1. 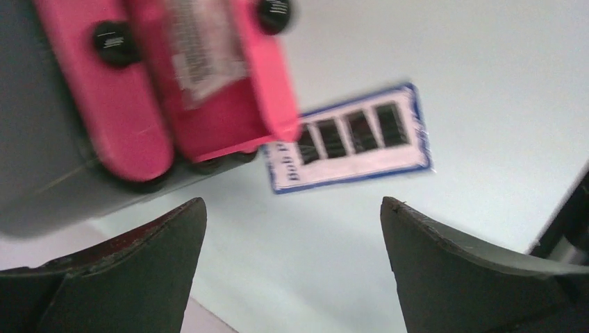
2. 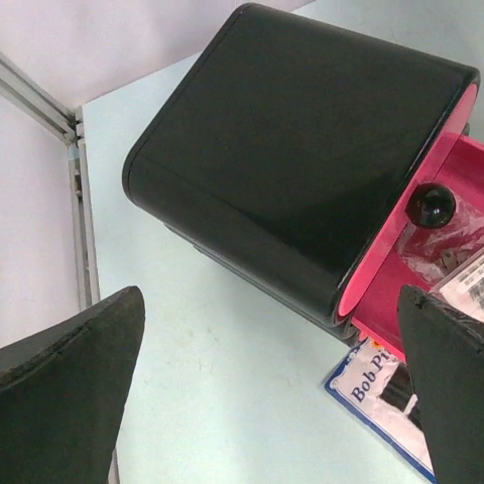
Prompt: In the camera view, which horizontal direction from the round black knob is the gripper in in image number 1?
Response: right

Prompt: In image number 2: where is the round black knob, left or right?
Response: right

